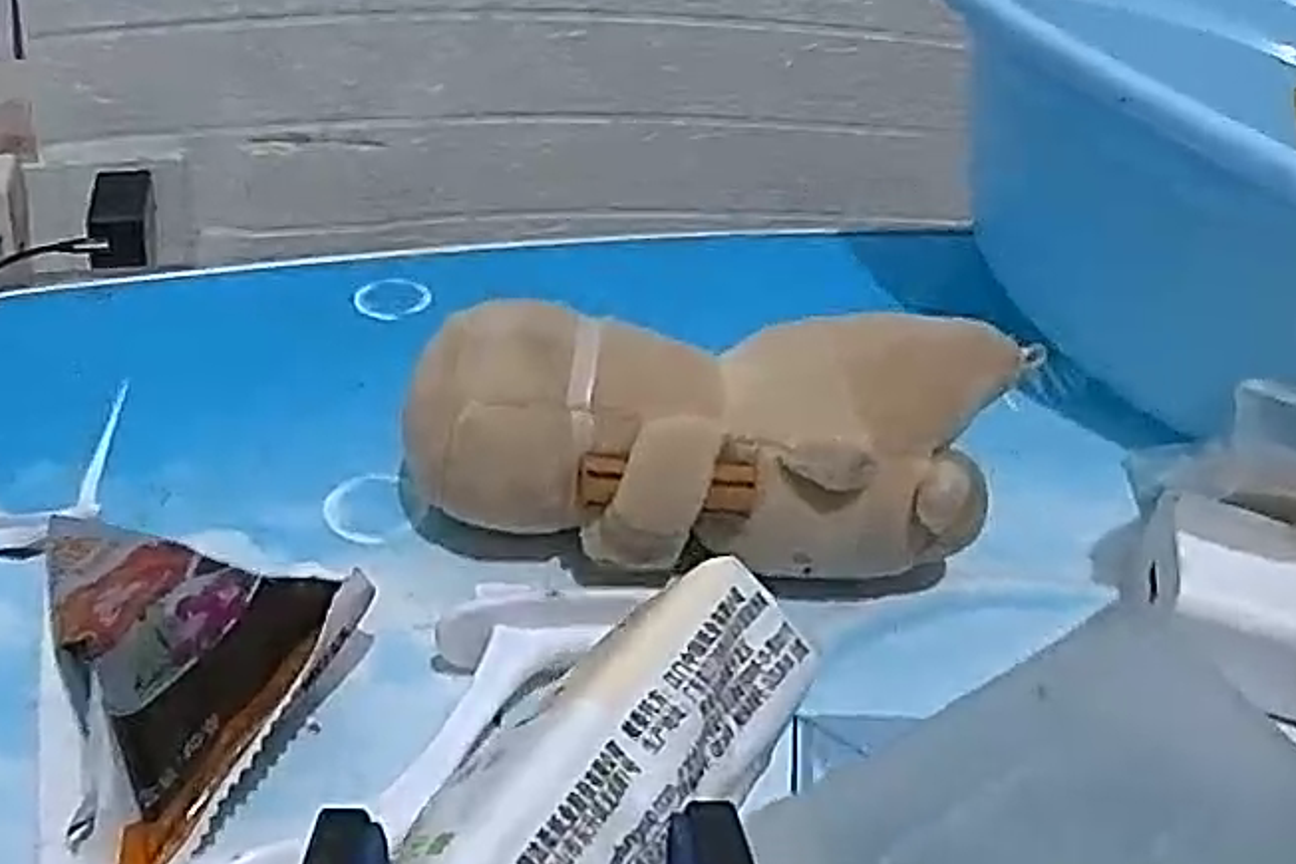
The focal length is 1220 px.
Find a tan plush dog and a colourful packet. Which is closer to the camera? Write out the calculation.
Tan plush dog: at (800, 451), depth ≈ 20.6 cm
Colourful packet: at (181, 648), depth ≈ 17.6 cm
Depths: 17.6 < 20.6
Closer: colourful packet
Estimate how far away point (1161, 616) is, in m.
0.195
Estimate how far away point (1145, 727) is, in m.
0.172
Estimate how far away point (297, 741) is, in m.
0.200
